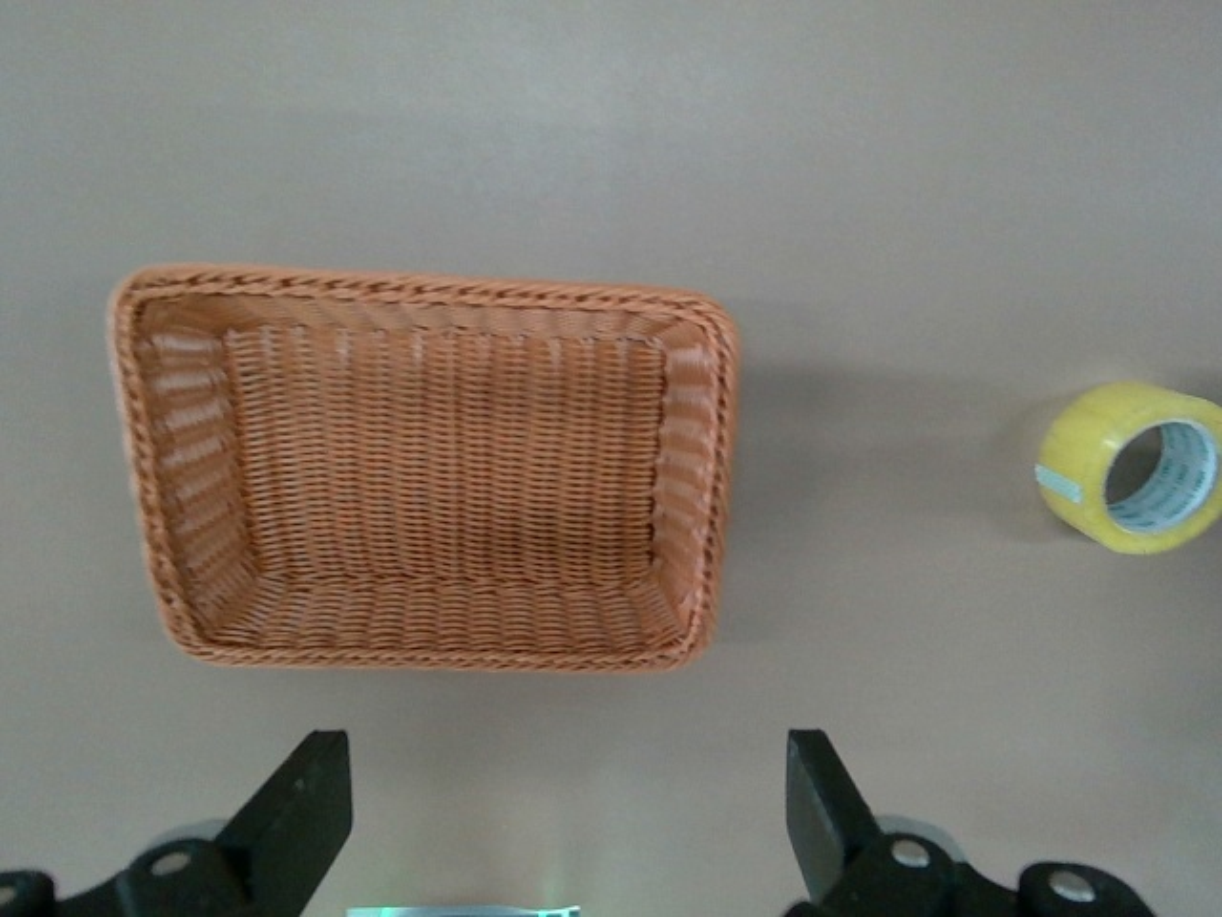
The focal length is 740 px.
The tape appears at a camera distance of 0.473 metres.
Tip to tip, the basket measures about 0.336 metres.
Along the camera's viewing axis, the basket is 0.431 metres out.
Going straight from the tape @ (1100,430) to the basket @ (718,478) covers 0.258 metres.
